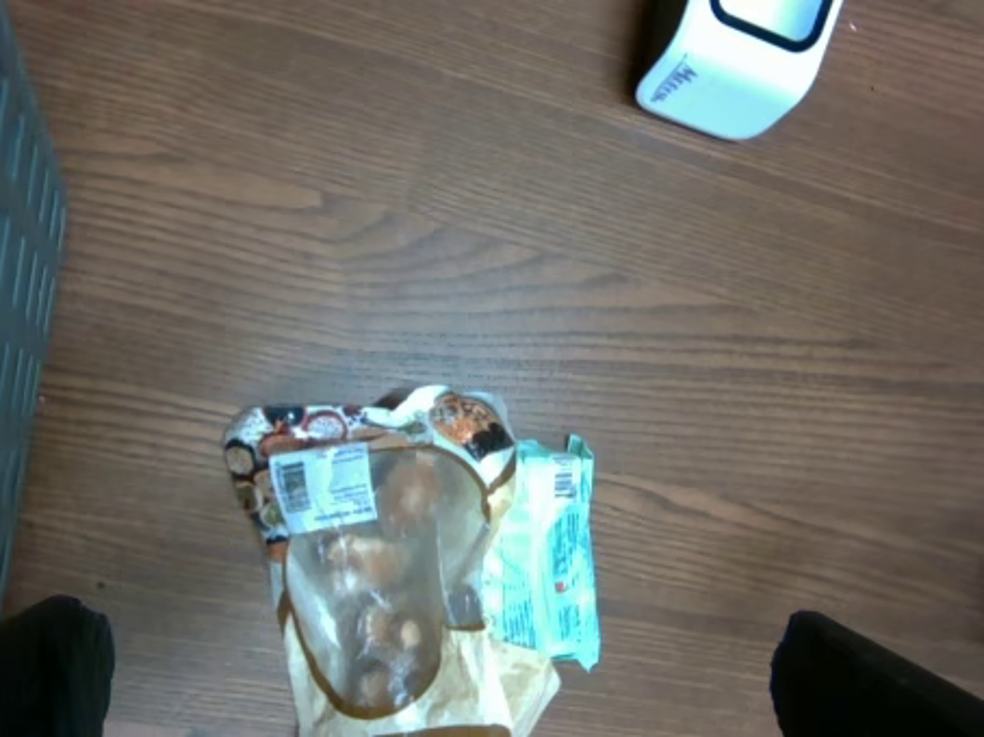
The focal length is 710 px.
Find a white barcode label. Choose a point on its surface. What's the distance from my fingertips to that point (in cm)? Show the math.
Where the fingertips would meet: at (431, 641), depth ≈ 9.5 cm
White barcode label: at (319, 477), depth ≈ 34.1 cm
Forward = object depth - fingertip depth = 34.1 - 9.5 = 24.6 cm
Right of the fingertips ≈ -5.6 cm
Down from the fingertips ≈ 0.8 cm
Distance = √(forward² + right² + down²) = √(24.6² + (-5.6)² + 0.8²) = 25.2 cm
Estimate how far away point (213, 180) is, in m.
0.368
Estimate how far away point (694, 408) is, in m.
0.431
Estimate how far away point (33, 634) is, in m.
0.082
